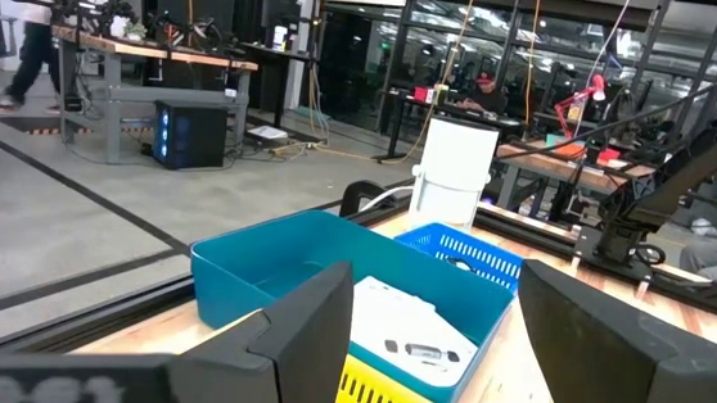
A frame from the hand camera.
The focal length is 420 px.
Q1. How far are the pincers' tips from the teal bin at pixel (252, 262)? (in m) Reply in plain English.
A1. The teal bin is 0.362 metres away.

